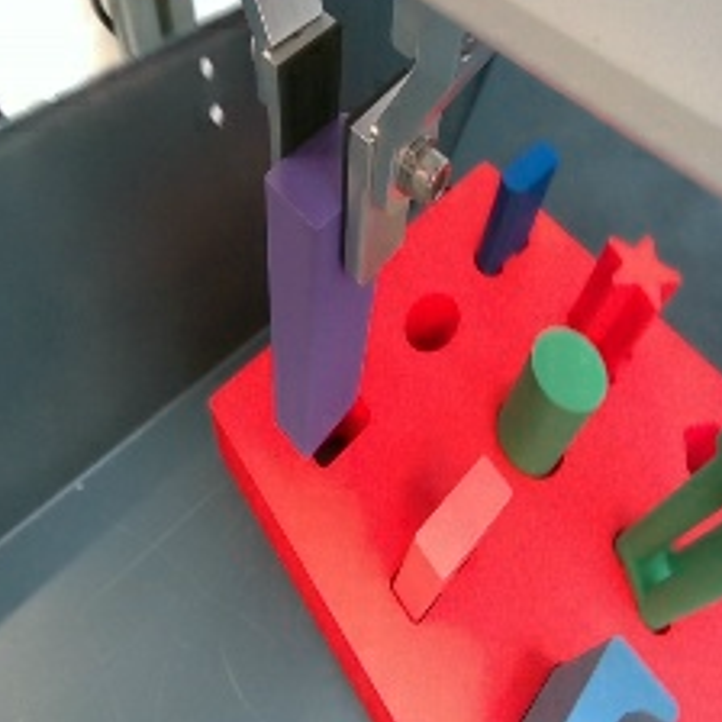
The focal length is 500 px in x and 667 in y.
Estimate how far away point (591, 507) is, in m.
0.242
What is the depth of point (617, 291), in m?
0.242
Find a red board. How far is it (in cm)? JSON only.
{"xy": [543, 585], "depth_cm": 22.5}
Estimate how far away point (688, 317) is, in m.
0.312
